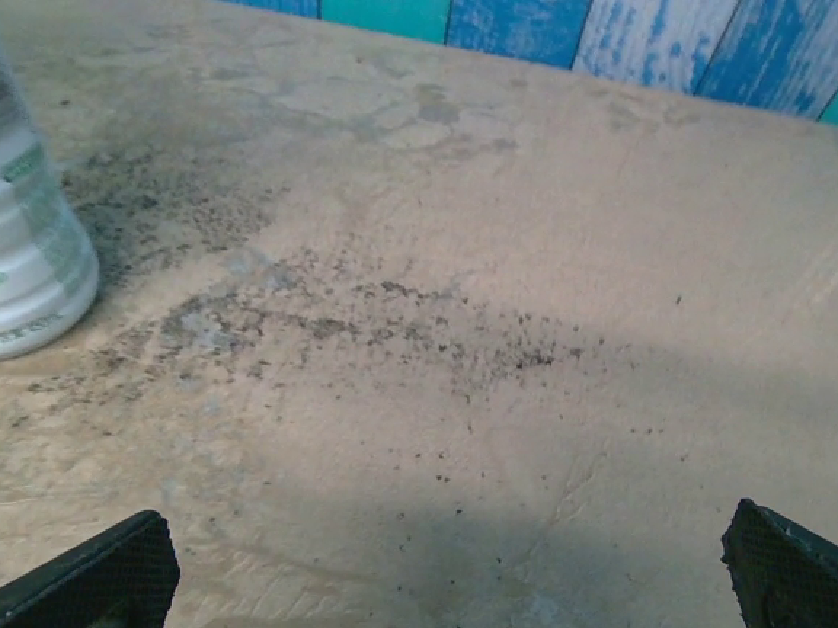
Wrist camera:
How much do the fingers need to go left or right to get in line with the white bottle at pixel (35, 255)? left 13.2 cm
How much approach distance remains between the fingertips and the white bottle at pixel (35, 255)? 10.1 cm
